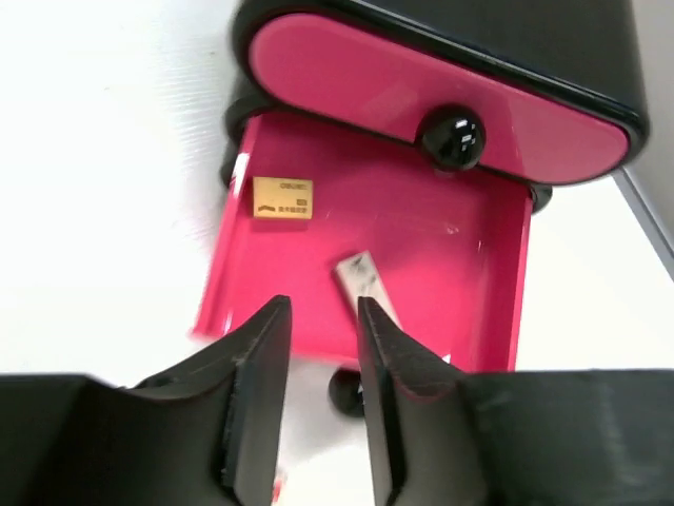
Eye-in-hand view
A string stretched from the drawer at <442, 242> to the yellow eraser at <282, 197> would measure 4.1 inches.
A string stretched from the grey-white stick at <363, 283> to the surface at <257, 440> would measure 5.5 inches.
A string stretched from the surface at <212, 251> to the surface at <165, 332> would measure 2.4 inches.
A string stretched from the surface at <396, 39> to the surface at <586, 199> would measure 13.7 inches.
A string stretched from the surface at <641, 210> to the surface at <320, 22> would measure 18.0 inches.
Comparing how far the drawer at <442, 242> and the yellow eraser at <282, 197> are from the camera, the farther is the drawer.
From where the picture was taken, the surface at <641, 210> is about 17.8 inches away.
